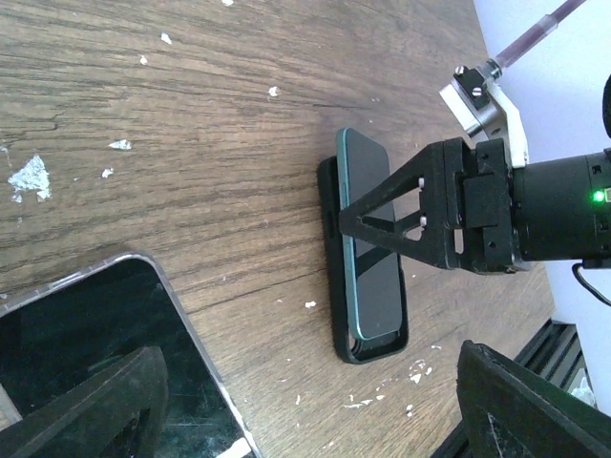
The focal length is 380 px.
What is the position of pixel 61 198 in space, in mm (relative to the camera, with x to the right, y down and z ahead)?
(-112, -15, 168)

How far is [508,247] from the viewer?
17.9cm

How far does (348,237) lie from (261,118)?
10.0 cm

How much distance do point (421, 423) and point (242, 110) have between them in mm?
281

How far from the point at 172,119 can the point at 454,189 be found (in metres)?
0.16

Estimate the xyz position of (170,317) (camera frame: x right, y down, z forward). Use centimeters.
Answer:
(-6.7, 4.1, 18.1)

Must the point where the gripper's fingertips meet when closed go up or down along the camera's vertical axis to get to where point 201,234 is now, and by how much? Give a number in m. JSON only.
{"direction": "up", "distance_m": 0.034}

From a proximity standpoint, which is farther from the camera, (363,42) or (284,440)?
(363,42)

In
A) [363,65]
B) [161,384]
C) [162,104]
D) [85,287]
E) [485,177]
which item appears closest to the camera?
[161,384]

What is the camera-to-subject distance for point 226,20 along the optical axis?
0.820 ft

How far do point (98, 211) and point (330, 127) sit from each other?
7.31 inches

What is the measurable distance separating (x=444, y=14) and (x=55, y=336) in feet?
1.83

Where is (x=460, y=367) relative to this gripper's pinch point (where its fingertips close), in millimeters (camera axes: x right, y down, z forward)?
(37, -1, -2)

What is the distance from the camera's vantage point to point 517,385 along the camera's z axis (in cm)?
6.8

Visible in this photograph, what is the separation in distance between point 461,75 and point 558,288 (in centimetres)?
53.4

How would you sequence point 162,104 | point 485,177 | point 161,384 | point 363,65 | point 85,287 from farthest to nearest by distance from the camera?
point 363,65
point 162,104
point 485,177
point 85,287
point 161,384

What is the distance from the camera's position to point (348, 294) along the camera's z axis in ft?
0.81

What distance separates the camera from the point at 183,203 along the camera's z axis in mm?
206

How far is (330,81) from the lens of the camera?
1.020 feet

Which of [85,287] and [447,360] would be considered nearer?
[85,287]

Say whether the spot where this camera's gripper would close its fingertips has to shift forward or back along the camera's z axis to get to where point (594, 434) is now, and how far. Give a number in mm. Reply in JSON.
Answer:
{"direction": "back", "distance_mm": 42}

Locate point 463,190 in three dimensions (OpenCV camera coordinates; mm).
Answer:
(80, -22, 194)

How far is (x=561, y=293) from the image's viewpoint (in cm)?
61.0

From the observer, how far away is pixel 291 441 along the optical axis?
22.3cm

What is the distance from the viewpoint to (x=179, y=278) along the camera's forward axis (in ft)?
0.65

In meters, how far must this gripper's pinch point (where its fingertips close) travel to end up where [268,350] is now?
0.14

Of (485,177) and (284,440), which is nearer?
(485,177)
